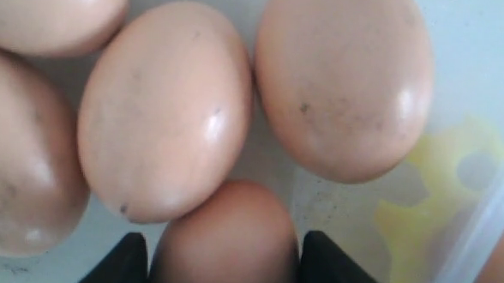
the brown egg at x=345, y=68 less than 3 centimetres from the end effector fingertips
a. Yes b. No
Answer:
b. No
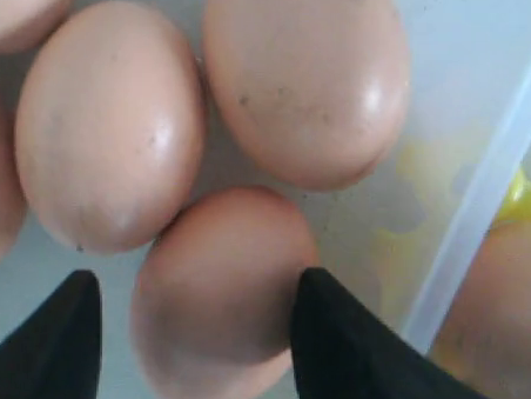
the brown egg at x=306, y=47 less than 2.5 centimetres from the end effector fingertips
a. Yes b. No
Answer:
b. No
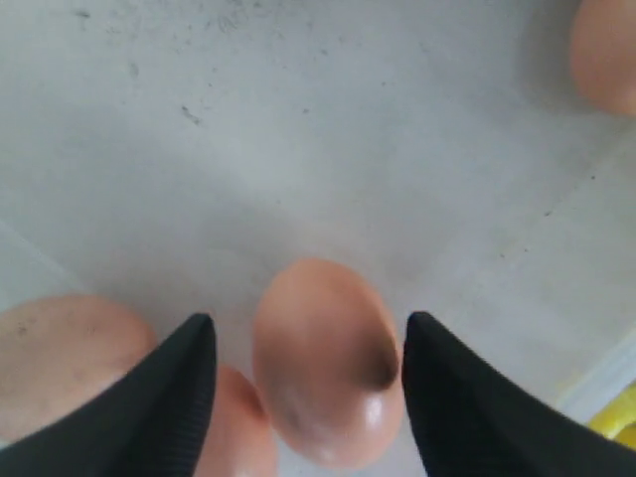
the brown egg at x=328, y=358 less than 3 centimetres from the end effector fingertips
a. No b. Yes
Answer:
b. Yes
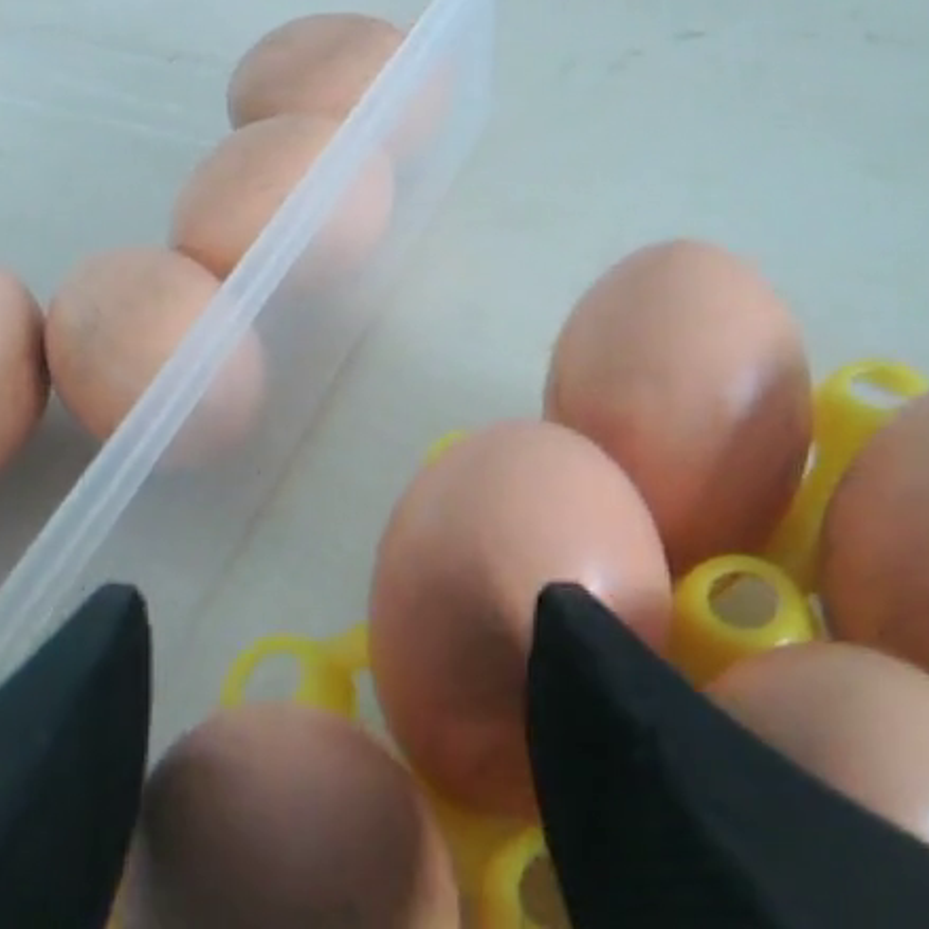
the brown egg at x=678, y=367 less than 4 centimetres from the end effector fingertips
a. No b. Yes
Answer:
a. No
